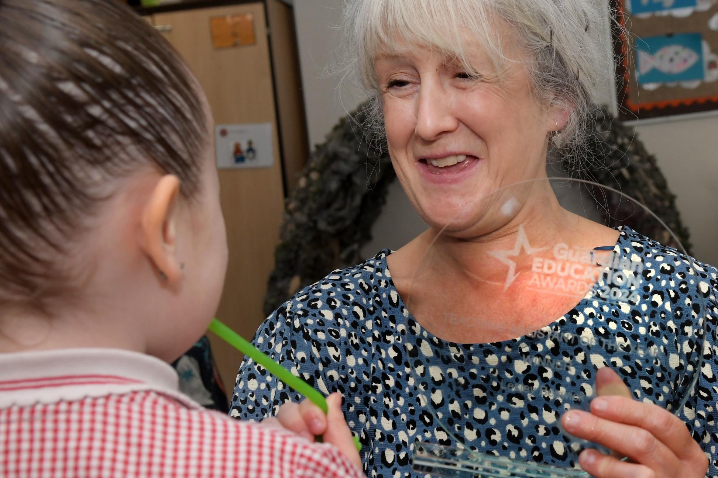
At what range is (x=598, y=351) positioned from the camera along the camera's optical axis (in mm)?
799

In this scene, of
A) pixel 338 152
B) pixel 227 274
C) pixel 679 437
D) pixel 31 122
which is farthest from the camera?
pixel 227 274

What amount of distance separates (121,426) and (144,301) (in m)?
0.10

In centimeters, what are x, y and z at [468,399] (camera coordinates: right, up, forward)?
(12, -18, 87)

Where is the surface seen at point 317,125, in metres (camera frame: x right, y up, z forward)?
(-0.19, 0.53, 3.54)

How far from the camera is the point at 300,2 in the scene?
353cm

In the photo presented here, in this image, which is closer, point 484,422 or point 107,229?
point 107,229

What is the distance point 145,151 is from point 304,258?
89.5 inches

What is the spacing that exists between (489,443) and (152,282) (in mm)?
400

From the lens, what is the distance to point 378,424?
42.3 inches

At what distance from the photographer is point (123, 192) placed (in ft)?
1.87

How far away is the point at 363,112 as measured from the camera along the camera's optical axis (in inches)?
56.2

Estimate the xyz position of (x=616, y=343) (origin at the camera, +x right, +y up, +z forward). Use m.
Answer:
(0.27, -0.11, 0.80)

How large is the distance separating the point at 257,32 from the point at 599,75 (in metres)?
2.30

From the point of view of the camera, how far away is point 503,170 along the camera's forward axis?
1072 mm

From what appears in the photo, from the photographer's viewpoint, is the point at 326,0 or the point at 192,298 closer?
the point at 192,298

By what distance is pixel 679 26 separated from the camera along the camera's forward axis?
3.11m

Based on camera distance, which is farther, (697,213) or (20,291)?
(697,213)

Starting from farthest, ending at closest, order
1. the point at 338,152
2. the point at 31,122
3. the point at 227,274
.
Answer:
the point at 227,274
the point at 338,152
the point at 31,122

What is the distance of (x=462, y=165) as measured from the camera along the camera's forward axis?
1.07m

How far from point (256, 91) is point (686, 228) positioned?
5.98ft

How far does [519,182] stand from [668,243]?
207 mm

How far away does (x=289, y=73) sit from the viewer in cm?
348
